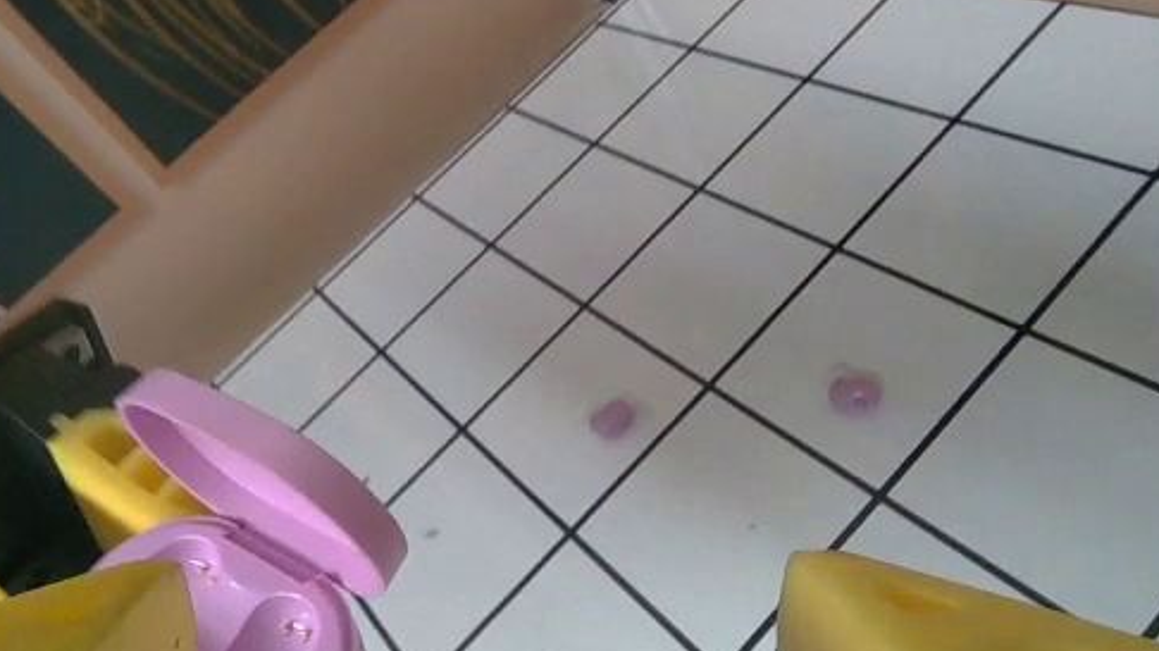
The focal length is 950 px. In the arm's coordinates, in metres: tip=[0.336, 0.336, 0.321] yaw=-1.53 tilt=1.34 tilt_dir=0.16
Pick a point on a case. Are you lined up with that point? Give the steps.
Case: pixel (246, 630)
Where the gripper would land if lowered straight down: below the image
Error right in the image ≈ -0.063 m
Error up in the image ≈ 0.030 m
Image right, in the arm's axes = (cos(yaw), sin(yaw)) = (cos(-1.53), sin(-1.53)) = (0.041, -0.999)
Image up, in the arm's axes = (-sin(yaw), cos(yaw)) = (0.999, 0.041)
Move = error right × image right + error up × image up = -0.063 × (0.041, -0.999) + 0.030 × (0.999, 0.041) = (0.027, 0.064) m
Target = tip + move = (0.336, 0.336) + (0.027, 0.064) = (0.363, 0.400) m
Distance to move = √(0.027² + 0.064²) = 0.069 m
Lined up (within 0.02 m)? 0.069 ≥ 0.02, so no
